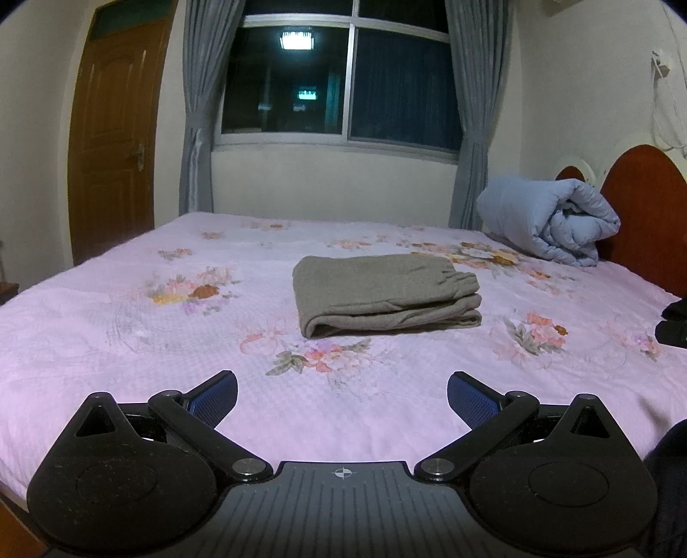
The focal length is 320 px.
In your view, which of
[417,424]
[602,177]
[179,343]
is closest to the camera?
[417,424]

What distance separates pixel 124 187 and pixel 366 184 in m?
1.654

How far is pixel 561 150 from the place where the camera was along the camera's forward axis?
138.3 centimetres

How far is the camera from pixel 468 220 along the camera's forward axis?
75.06 inches

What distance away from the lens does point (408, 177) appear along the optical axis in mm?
1906

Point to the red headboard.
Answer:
(649,206)

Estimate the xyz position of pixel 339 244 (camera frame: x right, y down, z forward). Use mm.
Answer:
(-18, -165, 1020)

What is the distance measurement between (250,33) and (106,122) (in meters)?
1.172

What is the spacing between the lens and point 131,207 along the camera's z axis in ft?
5.811

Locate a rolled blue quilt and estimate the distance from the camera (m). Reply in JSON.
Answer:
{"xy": [550, 223], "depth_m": 0.999}

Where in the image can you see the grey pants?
(384, 294)

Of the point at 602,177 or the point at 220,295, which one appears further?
the point at 602,177

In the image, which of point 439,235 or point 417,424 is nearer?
point 417,424

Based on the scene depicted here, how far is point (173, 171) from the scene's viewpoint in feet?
5.659

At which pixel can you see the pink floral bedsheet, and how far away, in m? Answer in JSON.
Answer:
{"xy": [129, 335], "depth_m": 0.414}

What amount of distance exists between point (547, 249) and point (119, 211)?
2.481 meters

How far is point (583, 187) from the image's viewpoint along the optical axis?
91.9 centimetres

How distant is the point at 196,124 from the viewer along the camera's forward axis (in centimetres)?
153.5

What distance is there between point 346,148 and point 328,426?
1860 mm

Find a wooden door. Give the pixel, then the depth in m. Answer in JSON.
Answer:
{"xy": [114, 141], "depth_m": 1.594}

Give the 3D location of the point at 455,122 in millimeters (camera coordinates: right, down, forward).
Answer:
(744, -1160, 1831)

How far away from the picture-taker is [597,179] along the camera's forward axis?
1.102 metres
